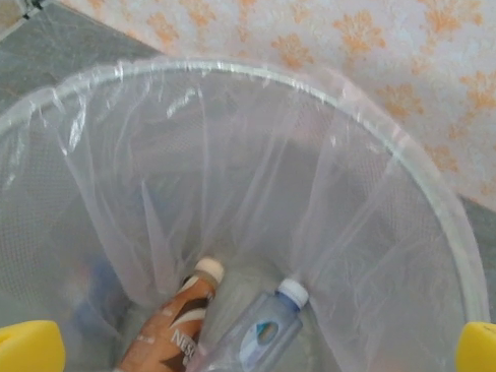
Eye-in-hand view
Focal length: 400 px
sideways offset the pale-blue-capped bottle at pixel [235, 357] vs gripper
Answer: Left 24 mm
How far in front of the tool tip does the pale-blue-capped bottle at pixel [235, 357] sit along the approach axis, ignoring sideways offset?
Answer: 207 mm
How far do you have to raise or lower the gripper, in its own frame, to point straight at the pale-blue-capped bottle at pixel [235, 357]?
Answer: Down 242 mm
